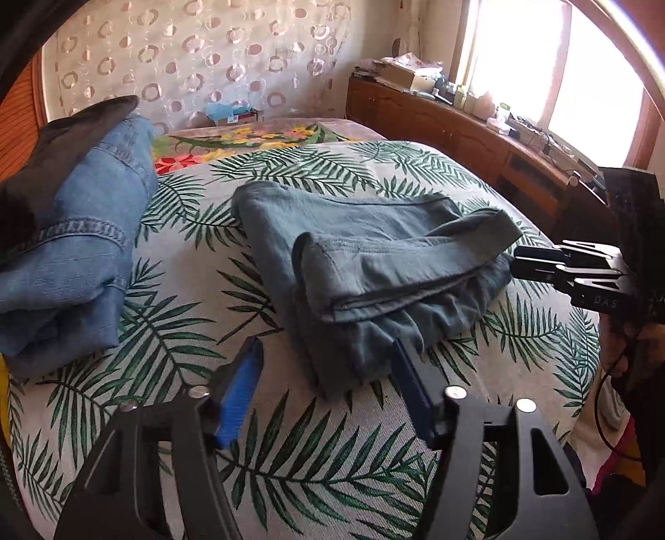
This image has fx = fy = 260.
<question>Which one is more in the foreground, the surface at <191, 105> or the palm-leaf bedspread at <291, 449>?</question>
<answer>The palm-leaf bedspread at <291, 449>.</answer>
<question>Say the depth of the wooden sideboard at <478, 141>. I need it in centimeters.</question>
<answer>101.2 cm.</answer>
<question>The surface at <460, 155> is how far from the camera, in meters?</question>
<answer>1.145 m.</answer>
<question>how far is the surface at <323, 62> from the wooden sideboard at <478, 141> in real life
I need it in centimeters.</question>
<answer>128.9 cm.</answer>
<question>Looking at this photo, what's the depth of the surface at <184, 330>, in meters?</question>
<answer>0.144 m.</answer>
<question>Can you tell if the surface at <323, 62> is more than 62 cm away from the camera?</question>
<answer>Yes.</answer>
